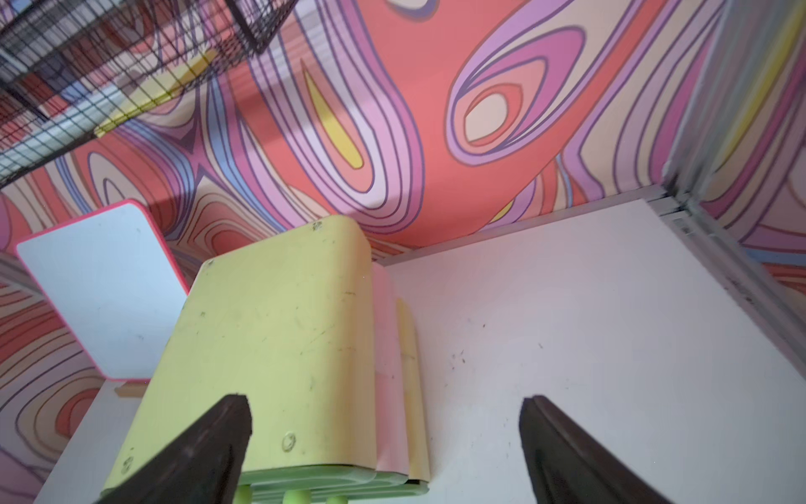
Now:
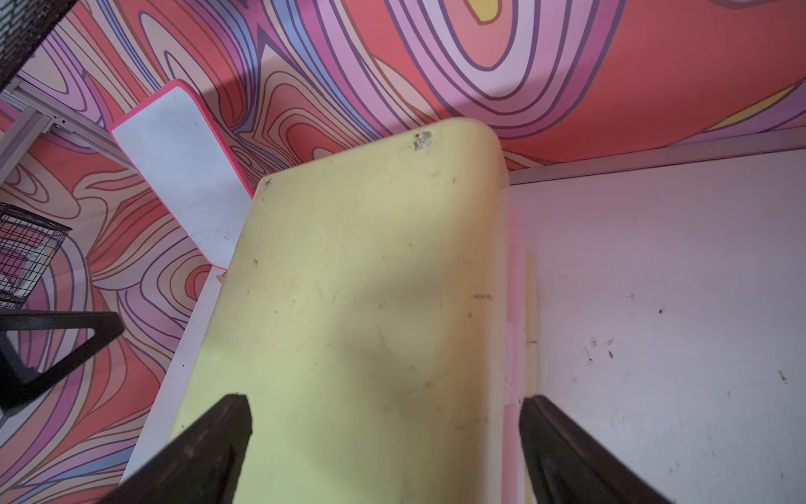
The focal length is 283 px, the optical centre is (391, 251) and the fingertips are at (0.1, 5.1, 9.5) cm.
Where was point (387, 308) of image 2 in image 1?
[300, 307]
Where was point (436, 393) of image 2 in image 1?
[327, 335]
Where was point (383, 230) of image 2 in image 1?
[297, 273]
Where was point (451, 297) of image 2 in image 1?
[333, 294]
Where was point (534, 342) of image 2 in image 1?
[413, 358]
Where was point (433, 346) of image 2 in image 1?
[325, 316]
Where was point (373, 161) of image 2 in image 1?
[289, 239]
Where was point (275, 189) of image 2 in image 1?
[217, 266]
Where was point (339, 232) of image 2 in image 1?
[269, 280]
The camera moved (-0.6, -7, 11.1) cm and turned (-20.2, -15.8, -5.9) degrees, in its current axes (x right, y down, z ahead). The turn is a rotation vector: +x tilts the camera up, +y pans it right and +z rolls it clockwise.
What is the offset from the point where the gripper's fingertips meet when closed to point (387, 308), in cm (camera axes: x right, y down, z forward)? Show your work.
Match in image 1: (300, 307)
Lens distortion: small
Corrected for the turn = (300, 307) rotated by (20.2, 15.8, 5.9) degrees = (382, 200)
Shift in y = 200 - 308 = -108 px
Pixels from centre = 200 - 251 = -51 px
Depth = (focal length * move down - pixels from centre * move ahead) / shift = (283 * (-7) - (-51) * 11.1) / (-108) = (-1981 - (-566.1)) / (-108) = -1414.9 / (-108) = 13.1 cm
Right of the camera = (x - centre x) * depth / focal length = (387 - 391) * 13.1 / 283 = -0.2 cm
Down from the camera = (y - centre y) * depth / focal length = (308 - 251) * 13.1 / 283 = 2.6 cm
Offset = (right, down, depth) - fingertips = (-0.2, 2.6, 13.1) - (0.1, 5.1, 9.5) = (-0.3, -2.5, 3.6) cm
Between the fingers? no
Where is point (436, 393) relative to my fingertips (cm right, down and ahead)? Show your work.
Match in image 1: (327, 335)
Lens distortion: small
Corrected for the turn = (327, 335) rotated by (20.2, 15.8, 5.9) degrees = (405, 229)
Shift in y = 229 - 393 = -164 px
Pixels from centre = 229 - 251 = -22 px
Depth = (focal length * move down - pixels from centre * move ahead) / shift = (283 * (-7) - (-22) * 11.1) / (-164) = (-1981 - (-244.2)) / (-164) = -1736.8 / (-164) = 10.6 cm
Right of the camera ~ 1.7 cm
Down from the camera ~ 5.0 cm
Offset = (right, down, depth) - fingertips = (1.7, 5.0, 10.6) - (0.1, 5.1, 9.5) = (1.6, -0.1, 1.1) cm
Between the fingers? maybe
